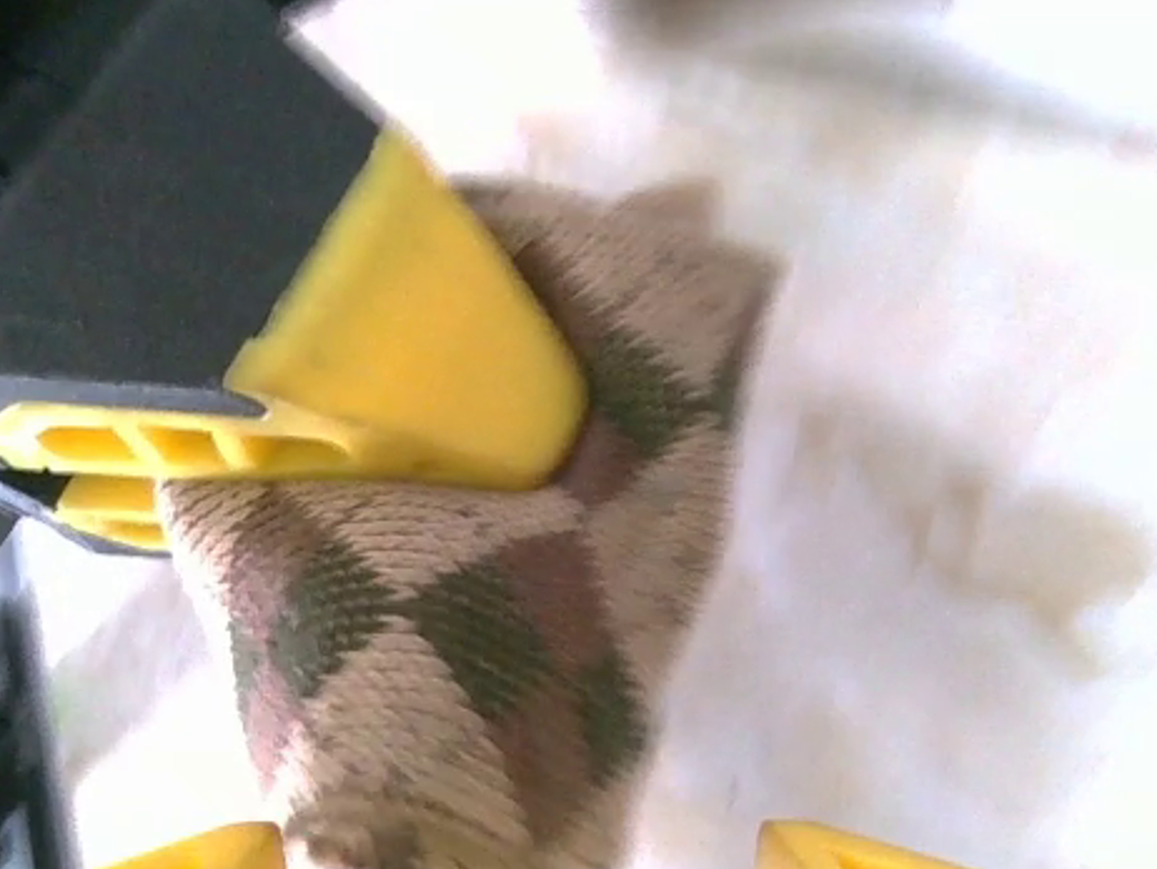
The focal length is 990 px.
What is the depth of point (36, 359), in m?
0.09
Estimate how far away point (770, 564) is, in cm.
20.7
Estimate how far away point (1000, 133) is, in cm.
20.8
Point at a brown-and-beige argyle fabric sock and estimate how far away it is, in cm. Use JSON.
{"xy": [454, 654], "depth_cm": 9.6}
